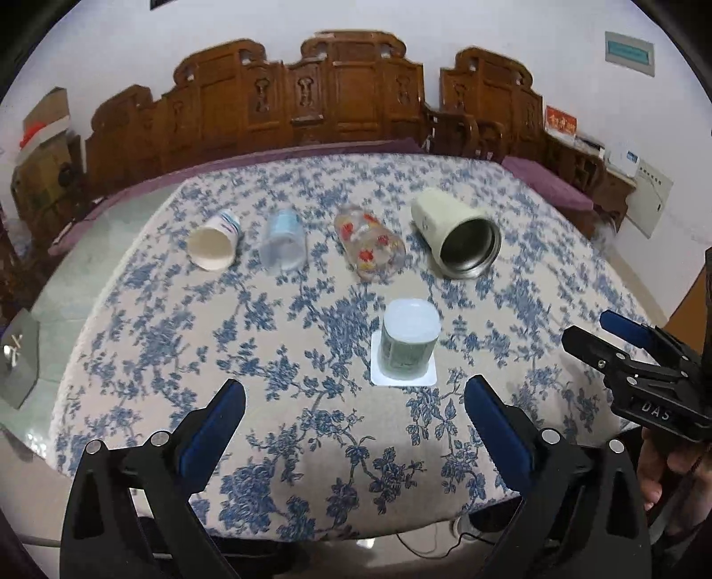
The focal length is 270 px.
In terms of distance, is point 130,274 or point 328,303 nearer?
point 328,303

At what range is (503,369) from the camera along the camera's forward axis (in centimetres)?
24.9

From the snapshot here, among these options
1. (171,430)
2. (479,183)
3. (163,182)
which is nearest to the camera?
(171,430)

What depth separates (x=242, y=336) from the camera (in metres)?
0.280

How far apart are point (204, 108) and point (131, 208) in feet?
2.796

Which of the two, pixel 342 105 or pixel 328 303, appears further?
pixel 342 105

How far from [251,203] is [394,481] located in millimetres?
524

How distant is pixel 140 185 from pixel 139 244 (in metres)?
1.143

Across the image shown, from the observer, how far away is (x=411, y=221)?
1.446 feet

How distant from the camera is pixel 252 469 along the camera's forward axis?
0.185 meters

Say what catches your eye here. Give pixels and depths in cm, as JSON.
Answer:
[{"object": "green cup", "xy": [410, 343], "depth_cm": 20.5}, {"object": "table", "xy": [133, 311], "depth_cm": 29.9}]

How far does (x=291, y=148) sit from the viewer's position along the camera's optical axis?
1.168m

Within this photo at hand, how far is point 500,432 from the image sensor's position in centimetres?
7.8

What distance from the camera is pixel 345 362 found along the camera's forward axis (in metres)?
0.259

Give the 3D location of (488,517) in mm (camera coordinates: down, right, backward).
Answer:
(173, 107, -150)

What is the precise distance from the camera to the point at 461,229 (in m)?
0.346

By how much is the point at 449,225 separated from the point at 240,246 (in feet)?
1.001

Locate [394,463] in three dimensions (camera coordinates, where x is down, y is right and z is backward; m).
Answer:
(0.129, 0.031, -0.192)
